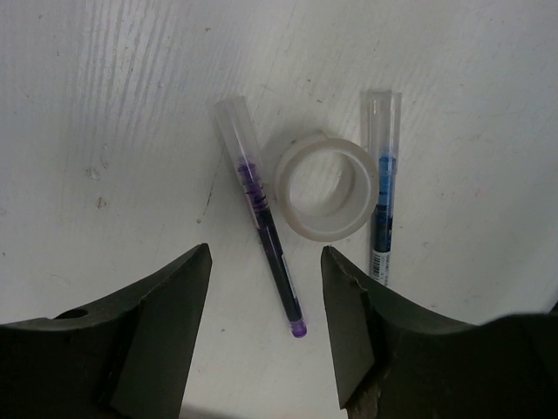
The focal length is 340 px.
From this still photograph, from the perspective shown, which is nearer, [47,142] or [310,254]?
[47,142]

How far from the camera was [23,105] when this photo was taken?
0.15 metres

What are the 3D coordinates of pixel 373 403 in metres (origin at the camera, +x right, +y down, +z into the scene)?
(0.021, 0.042, 0.075)

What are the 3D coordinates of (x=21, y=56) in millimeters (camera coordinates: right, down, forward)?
(-107, -66, 141)

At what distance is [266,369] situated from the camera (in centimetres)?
22.4

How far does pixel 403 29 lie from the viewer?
155mm

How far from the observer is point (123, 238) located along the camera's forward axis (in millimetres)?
177

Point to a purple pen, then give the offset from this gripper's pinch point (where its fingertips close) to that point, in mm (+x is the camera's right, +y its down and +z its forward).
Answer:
[266,249], offset (-1, 2, 35)

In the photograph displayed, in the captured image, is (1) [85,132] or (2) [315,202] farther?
(2) [315,202]

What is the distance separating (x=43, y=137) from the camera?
0.15 metres

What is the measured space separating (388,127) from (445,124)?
0.03 meters

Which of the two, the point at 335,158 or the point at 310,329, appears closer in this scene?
the point at 335,158

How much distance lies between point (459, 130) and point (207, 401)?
228mm

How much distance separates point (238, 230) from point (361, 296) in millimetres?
105

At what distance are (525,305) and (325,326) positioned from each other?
14.1 centimetres

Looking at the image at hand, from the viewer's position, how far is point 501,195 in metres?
0.20

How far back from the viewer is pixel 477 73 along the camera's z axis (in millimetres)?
167

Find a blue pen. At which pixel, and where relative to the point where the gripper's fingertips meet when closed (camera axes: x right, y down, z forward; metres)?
[382, 201], offset (0.061, -0.024, 0.032)

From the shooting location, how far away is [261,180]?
172 mm
